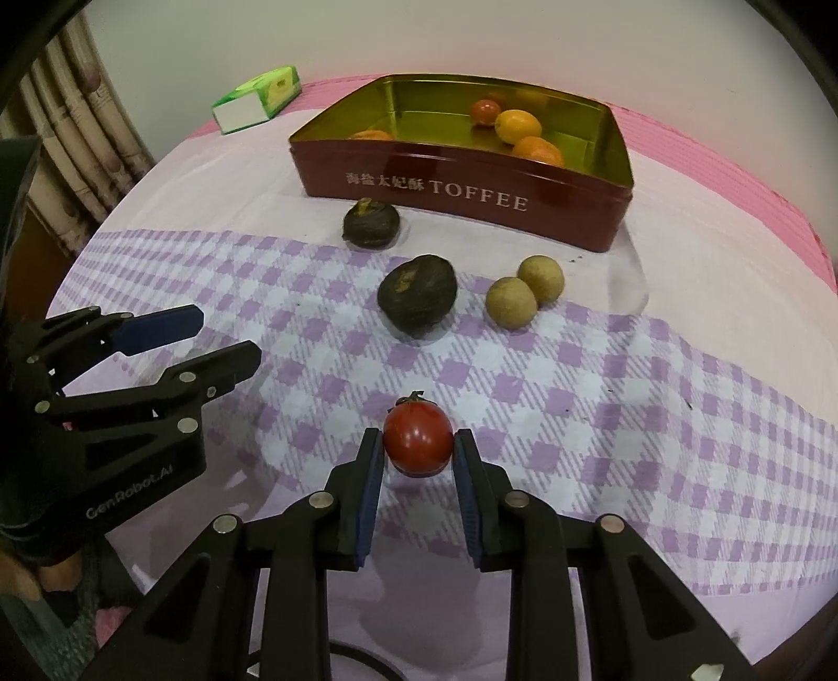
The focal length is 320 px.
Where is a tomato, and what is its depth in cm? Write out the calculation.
Position in the image: (418, 439)
Opposite edges: (383, 434), (452, 434)
Apparent size = 452 - 383 = 69 px
Actual size: about 2.5 cm
Distance = focal length * actual size / apparent size = 320 * 2.5 / 69 = 11.6 cm
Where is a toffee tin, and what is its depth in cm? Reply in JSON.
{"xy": [461, 194], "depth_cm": 17.7}
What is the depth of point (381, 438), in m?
0.115
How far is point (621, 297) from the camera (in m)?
0.153
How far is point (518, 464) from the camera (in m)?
0.126
